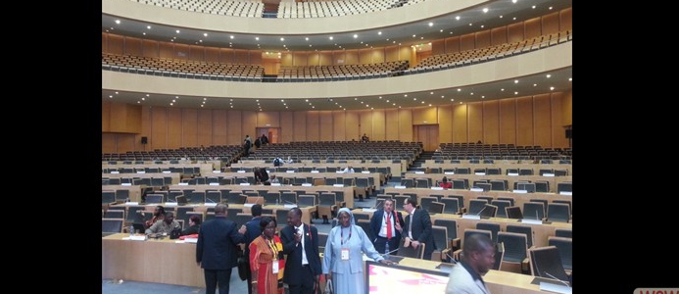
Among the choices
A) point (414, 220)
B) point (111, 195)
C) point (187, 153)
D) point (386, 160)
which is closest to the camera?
point (414, 220)

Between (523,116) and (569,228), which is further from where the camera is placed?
(523,116)

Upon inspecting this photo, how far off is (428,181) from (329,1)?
2183cm

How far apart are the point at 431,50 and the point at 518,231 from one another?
75.8 ft

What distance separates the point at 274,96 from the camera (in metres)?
23.8

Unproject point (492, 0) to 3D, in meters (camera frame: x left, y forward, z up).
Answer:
(-6.71, 18.46, 6.44)

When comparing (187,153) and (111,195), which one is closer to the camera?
(111,195)

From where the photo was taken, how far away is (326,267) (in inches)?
178

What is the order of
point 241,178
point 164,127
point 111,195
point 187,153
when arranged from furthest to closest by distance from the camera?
point 164,127 → point 187,153 → point 241,178 → point 111,195

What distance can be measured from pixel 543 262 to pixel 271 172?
12.3 meters

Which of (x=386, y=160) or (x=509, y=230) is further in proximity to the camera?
(x=386, y=160)

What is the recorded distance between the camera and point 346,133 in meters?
29.7

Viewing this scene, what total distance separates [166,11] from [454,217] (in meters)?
20.0

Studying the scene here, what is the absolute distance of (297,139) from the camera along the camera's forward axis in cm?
3015

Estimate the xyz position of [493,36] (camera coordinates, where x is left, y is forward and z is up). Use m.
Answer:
(-9.08, 24.82, 6.51)

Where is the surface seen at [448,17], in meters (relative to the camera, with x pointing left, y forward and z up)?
(-5.43, 20.97, 6.48)

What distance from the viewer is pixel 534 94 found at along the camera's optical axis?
23.0 m

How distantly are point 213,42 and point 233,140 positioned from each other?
6.77 metres

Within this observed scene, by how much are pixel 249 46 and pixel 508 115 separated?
55.3 feet

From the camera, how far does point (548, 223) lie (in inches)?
264

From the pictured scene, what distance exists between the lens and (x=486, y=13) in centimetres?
2075

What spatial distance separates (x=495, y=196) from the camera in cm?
971

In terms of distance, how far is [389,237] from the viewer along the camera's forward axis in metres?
6.02
